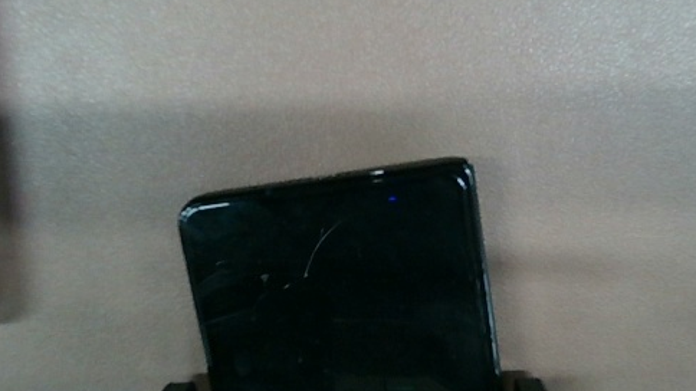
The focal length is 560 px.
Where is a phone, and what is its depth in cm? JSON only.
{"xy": [341, 295], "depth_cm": 12.9}
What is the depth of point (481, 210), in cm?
13.8
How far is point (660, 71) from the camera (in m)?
0.13
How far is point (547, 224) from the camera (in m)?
0.14
